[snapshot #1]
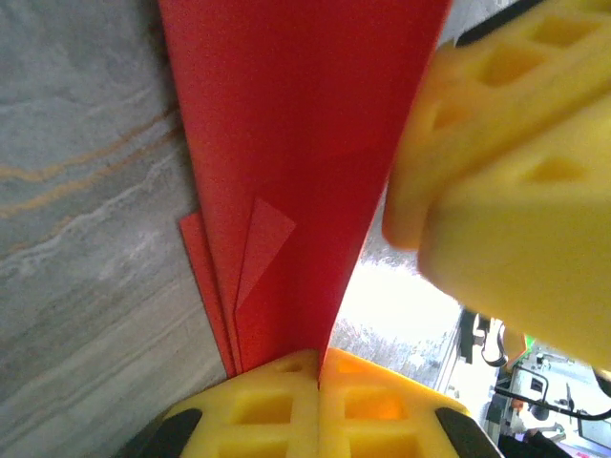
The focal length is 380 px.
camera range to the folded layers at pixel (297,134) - 0.063 m
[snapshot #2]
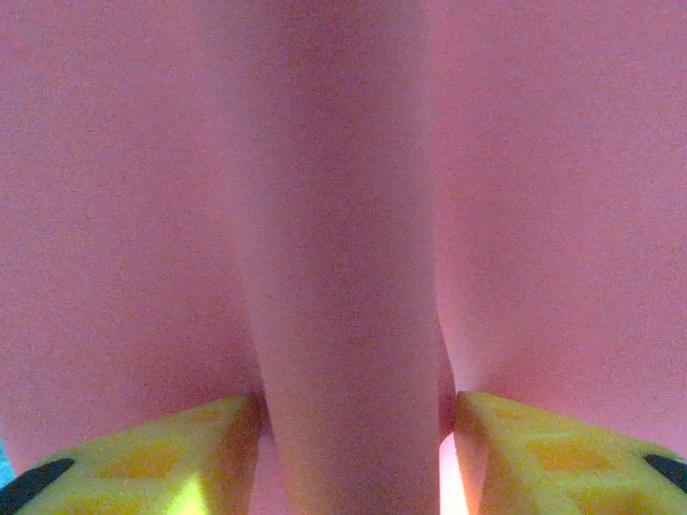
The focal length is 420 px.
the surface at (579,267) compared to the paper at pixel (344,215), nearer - the paper at pixel (344,215)
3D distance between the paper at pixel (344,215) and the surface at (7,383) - 0.084 m
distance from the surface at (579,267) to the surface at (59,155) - 0.098 m
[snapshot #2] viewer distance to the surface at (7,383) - 0.088 m
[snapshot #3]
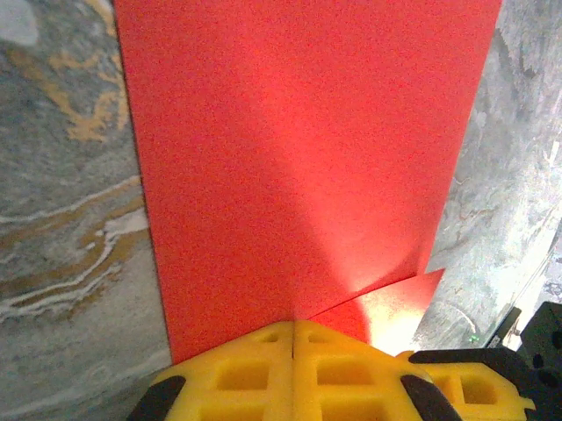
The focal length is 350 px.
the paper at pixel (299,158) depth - 0.074 m
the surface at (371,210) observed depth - 0.102 m
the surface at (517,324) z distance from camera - 0.464 m
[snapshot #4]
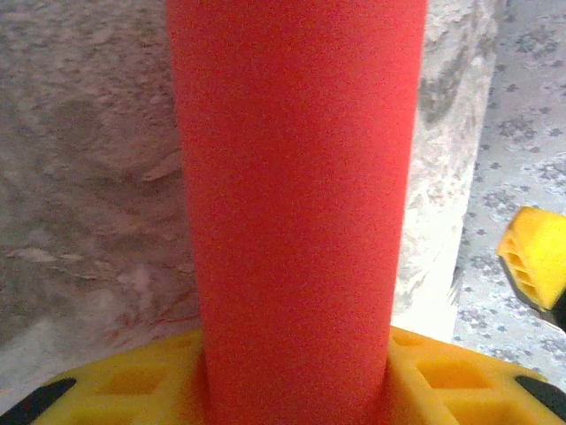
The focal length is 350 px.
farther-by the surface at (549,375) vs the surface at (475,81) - 0.188 m
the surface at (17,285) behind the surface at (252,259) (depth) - 0.034 m
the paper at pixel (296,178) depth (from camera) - 0.048 m
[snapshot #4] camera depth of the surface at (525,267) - 0.198 m
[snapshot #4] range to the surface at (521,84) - 0.485 m
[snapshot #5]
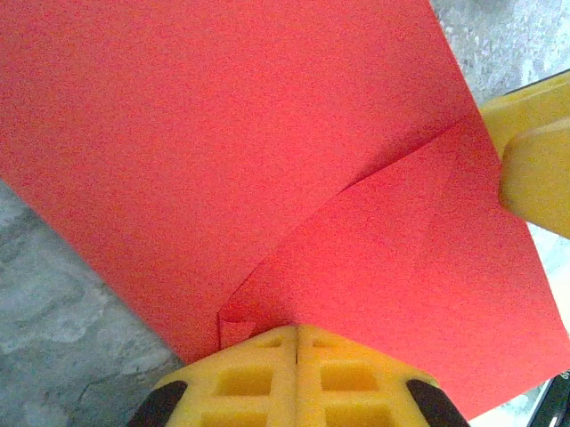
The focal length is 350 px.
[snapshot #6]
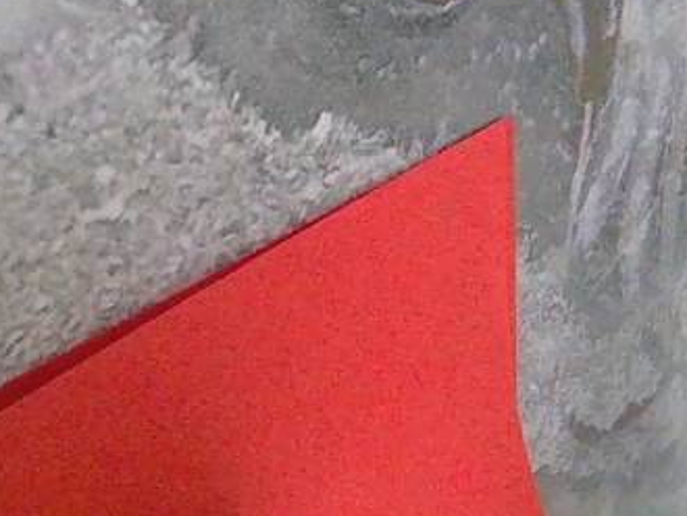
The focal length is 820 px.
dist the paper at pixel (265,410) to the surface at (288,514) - 0.015 m
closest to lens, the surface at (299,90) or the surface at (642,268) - the surface at (299,90)
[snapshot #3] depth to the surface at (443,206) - 0.144 m
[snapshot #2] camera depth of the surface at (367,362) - 0.067 m
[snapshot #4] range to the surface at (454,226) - 0.465 m
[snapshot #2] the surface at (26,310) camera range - 0.082 m
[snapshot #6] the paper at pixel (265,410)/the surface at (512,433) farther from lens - the surface at (512,433)
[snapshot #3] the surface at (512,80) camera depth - 0.155 m
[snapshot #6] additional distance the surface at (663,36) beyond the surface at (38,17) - 0.084 m
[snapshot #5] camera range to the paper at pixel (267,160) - 0.077 m
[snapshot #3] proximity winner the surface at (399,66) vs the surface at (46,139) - the surface at (46,139)
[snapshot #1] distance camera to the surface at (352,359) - 0.082 m
